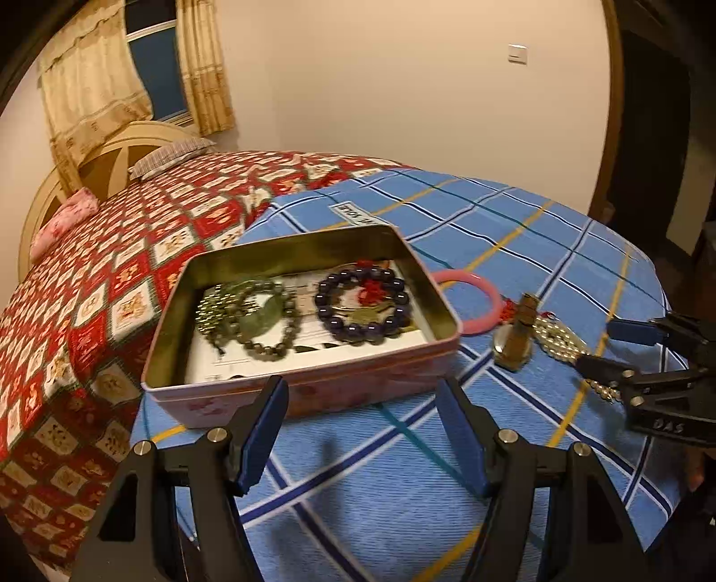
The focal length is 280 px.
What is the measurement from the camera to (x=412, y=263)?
21.3 centimetres

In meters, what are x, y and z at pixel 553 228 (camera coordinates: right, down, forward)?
(0.274, -0.114, 0.309)

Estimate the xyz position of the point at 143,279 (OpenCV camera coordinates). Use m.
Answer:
(-0.324, -0.044, 0.317)

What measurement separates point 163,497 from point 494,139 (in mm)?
1472

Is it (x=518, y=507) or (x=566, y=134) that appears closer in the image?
(x=518, y=507)

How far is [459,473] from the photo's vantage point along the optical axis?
12.7 centimetres

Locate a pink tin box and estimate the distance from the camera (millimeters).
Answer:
(313, 394), 147 millimeters

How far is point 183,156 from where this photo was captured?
1303 millimetres

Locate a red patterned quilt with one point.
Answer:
[112, 278]

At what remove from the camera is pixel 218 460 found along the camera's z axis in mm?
62

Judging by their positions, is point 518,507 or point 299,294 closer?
point 518,507

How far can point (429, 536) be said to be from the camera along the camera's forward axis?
10.1cm

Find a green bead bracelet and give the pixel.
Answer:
[264, 323]

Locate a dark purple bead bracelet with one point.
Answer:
(363, 305)

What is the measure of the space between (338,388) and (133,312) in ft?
1.064

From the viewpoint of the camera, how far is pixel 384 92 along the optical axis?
1222 millimetres

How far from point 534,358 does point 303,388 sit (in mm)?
170

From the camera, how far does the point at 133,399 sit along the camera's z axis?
301 mm

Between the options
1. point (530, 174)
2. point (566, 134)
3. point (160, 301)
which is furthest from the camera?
point (530, 174)

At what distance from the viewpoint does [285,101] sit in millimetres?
1732

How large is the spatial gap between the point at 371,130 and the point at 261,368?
1.724 m
